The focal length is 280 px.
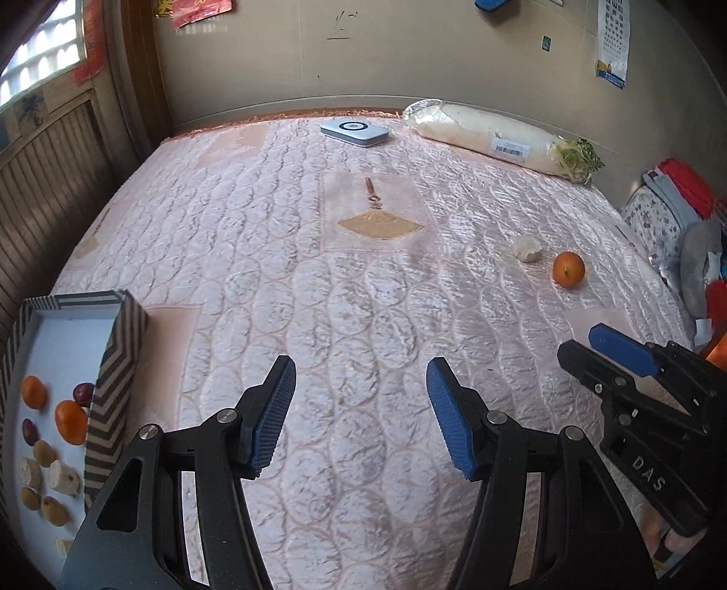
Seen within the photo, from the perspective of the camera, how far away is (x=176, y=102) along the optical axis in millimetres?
490

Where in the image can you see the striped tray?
(119, 362)

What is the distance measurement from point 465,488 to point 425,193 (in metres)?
0.274

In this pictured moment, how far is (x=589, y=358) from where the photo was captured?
0.110 metres

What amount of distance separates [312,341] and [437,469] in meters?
0.110

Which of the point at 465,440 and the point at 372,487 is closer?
the point at 465,440

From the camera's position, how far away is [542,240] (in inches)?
9.74

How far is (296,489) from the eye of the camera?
0.404 ft

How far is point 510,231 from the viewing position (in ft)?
0.825

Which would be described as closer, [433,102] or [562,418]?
[562,418]

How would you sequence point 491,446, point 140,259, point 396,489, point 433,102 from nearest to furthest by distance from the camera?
1. point 491,446
2. point 396,489
3. point 140,259
4. point 433,102

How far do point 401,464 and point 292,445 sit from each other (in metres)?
0.061

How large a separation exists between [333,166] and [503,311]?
0.826 feet

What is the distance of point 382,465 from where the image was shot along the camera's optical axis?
0.437ft

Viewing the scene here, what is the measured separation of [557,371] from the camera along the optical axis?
0.162 metres

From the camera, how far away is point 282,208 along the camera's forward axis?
10.29 inches

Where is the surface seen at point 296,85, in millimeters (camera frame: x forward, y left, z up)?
(532, 156, 520)

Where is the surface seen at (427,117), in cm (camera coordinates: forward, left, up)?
(33.7, -9.8, 25.9)
